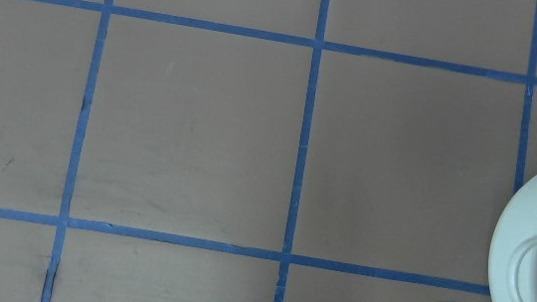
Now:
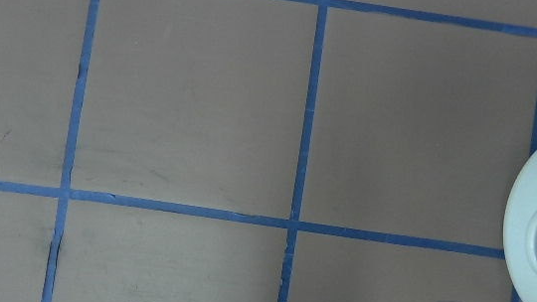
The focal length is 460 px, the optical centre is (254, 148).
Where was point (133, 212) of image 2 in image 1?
[130, 241]
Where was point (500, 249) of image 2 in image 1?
[486, 286]
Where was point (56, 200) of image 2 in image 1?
[54, 228]
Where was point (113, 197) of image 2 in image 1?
[111, 226]
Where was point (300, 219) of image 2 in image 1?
[292, 252]
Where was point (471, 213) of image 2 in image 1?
[458, 249]
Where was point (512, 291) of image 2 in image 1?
out of view
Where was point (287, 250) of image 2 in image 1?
[279, 283]
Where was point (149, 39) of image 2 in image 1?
[152, 75]
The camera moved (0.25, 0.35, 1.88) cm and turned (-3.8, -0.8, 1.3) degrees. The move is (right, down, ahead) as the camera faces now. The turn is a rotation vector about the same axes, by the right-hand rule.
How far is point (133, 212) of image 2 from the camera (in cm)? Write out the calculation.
Match in image 1: (130, 241)
Lens distortion: small
Without the rotation = (130, 241) rotated by (3.8, 0.8, -1.3) degrees = (140, 212)
Disparity in x = 140 - 133 = 7 px, too small to triangulate
Estimated depth ~ 47.9 cm
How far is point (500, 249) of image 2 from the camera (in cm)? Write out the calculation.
Match in image 1: (486, 286)
Lens distortion: small
Without the rotation = (486, 286) rotated by (3.8, 0.8, -1.3) degrees = (493, 249)
Disparity in x = 493 - 500 = -7 px, too small to triangulate
Estimated depth ~ 48.1 cm
